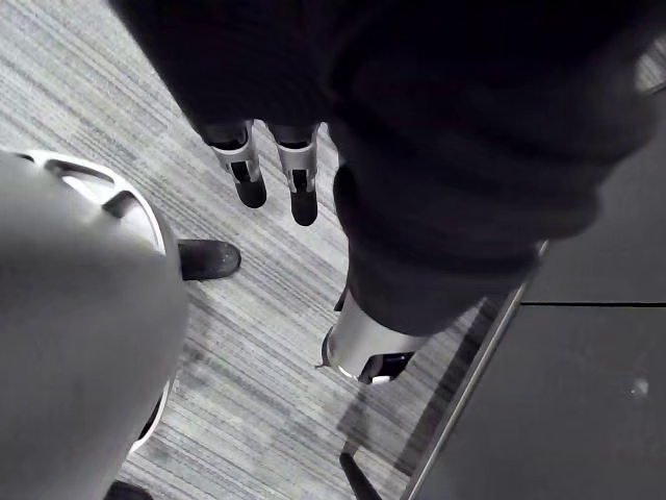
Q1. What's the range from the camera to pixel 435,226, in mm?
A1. 66 mm.

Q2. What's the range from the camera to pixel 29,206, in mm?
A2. 142 mm.

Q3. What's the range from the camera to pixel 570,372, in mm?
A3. 308 mm.

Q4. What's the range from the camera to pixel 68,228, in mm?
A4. 151 mm.

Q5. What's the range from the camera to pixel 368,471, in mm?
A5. 611 mm.

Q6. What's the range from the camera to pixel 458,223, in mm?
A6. 64 mm.

